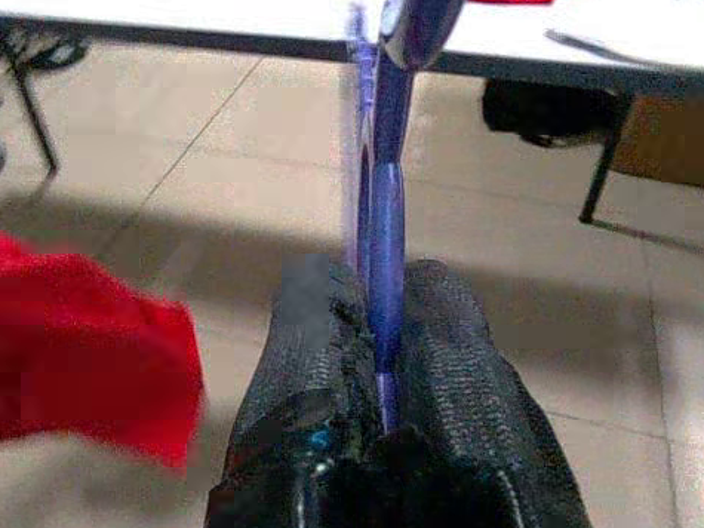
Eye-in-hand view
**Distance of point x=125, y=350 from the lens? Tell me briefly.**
Point x=125, y=350 appears at a camera distance of 0.33 meters.

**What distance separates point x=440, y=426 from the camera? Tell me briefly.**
Point x=440, y=426 has a depth from the camera of 0.06 meters.

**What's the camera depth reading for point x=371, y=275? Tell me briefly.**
In this image, the depth of point x=371, y=275 is roughly 0.08 meters.

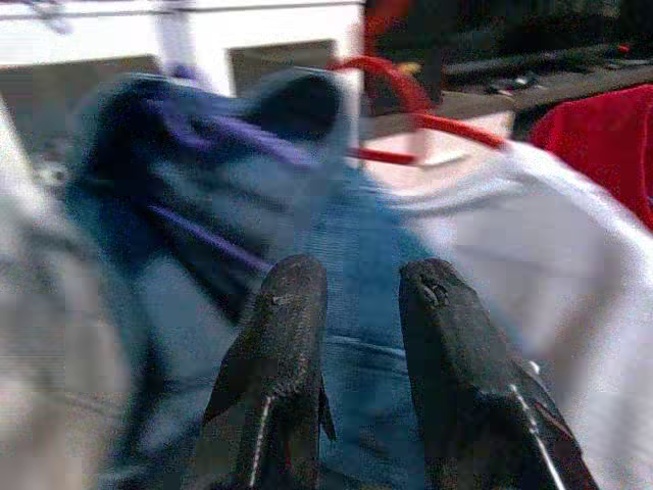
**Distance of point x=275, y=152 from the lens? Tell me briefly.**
Point x=275, y=152 appears at a camera distance of 0.16 meters.

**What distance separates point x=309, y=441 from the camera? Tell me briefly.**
Point x=309, y=441 has a depth from the camera of 0.06 meters.

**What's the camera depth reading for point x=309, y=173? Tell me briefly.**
In this image, the depth of point x=309, y=173 is roughly 0.15 meters.

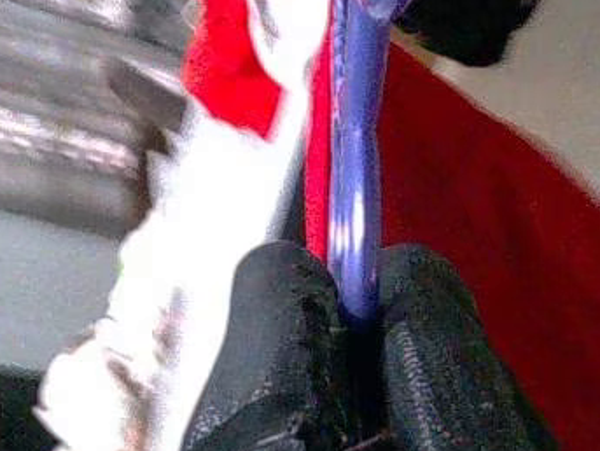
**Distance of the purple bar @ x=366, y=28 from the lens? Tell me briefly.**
The purple bar @ x=366, y=28 appears at a camera distance of 0.08 meters.

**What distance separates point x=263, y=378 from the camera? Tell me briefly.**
Point x=263, y=378 has a depth from the camera of 0.06 meters.

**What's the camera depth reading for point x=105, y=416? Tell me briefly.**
In this image, the depth of point x=105, y=416 is roughly 0.85 meters.

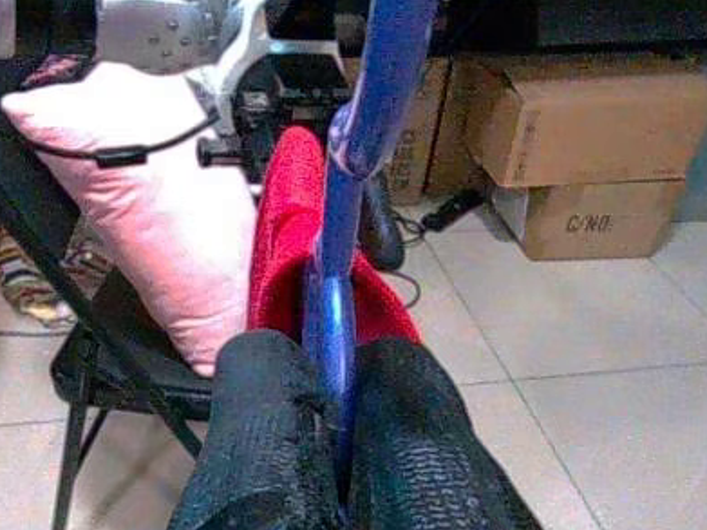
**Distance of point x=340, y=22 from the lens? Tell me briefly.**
Point x=340, y=22 appears at a camera distance of 0.32 meters.

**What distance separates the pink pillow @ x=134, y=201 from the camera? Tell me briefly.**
The pink pillow @ x=134, y=201 has a depth from the camera of 0.77 meters.

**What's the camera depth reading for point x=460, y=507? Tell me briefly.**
In this image, the depth of point x=460, y=507 is roughly 0.06 meters.

